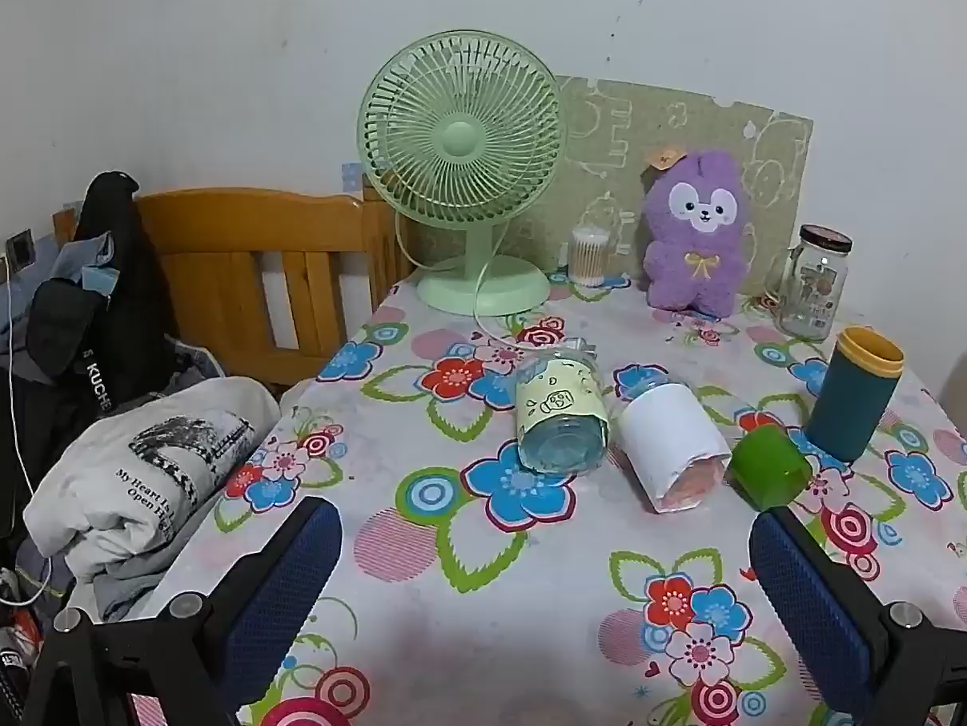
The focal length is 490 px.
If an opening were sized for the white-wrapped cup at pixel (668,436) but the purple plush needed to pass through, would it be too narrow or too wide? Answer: Too narrow
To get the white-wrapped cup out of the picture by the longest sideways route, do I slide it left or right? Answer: Left
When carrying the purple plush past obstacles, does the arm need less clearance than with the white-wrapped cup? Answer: No
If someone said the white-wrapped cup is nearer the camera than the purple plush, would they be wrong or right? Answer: Right
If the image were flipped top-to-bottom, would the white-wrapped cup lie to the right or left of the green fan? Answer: Right
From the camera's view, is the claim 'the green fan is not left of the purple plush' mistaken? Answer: Yes
